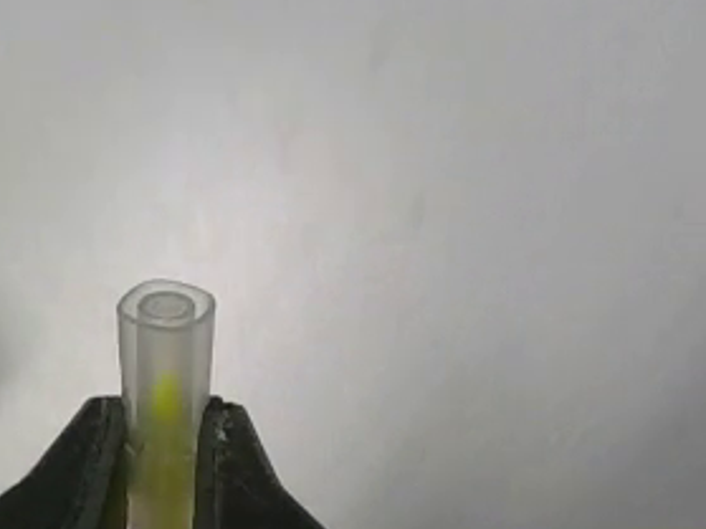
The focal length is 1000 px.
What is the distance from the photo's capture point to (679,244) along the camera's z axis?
36.3cm

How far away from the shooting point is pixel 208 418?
13.1cm

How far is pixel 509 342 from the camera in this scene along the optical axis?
356mm

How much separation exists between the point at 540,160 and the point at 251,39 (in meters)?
0.113

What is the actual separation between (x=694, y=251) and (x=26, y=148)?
24.1 centimetres

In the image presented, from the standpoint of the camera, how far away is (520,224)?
362mm

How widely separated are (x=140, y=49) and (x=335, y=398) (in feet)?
0.486

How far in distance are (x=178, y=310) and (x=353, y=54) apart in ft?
0.804

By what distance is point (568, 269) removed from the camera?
360 mm

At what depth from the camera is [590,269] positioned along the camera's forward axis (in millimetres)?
361

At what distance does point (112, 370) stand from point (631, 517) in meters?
0.185

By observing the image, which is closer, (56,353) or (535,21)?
(56,353)

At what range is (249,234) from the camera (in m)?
0.358

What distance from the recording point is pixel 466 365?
13.93 inches

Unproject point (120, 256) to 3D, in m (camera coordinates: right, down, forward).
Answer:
(-0.085, -0.003, 0.356)

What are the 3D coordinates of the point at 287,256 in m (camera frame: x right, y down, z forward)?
(-0.024, -0.003, 0.358)

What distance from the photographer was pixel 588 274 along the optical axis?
36.0 centimetres

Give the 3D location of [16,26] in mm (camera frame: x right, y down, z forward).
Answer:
(-128, -91, 368)

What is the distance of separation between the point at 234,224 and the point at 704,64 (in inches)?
6.88
